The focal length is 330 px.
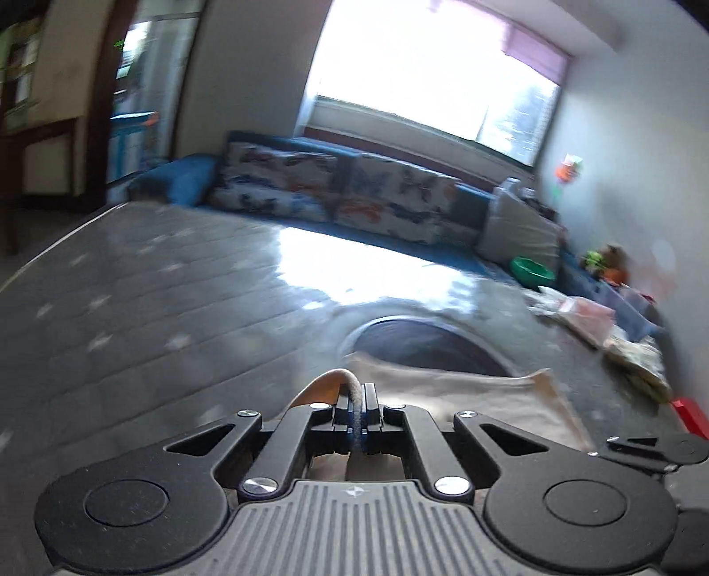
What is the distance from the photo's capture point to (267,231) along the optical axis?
1.880 ft

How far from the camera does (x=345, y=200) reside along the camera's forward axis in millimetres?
1788

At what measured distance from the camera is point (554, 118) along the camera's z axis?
7.482 ft

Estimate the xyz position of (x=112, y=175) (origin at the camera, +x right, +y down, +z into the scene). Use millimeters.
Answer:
(-2339, -1299, 2311)

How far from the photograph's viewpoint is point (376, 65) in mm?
2154

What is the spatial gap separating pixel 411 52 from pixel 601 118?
1.646 m

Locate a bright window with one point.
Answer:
[433,75]

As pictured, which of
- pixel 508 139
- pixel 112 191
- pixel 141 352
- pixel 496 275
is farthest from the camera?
pixel 508 139

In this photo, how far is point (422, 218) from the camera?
72.12 inches

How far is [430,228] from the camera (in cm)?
185.0

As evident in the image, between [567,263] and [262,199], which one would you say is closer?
[262,199]

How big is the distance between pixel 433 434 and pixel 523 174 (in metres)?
3.146

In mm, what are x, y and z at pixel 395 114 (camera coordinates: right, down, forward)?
(312, -1608, 2348)

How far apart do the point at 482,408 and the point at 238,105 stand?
205.6 centimetres

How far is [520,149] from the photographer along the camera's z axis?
8.377 ft

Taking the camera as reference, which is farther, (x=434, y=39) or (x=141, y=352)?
(x=434, y=39)

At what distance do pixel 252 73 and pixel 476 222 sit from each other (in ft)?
5.555

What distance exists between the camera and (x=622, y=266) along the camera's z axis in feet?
5.230
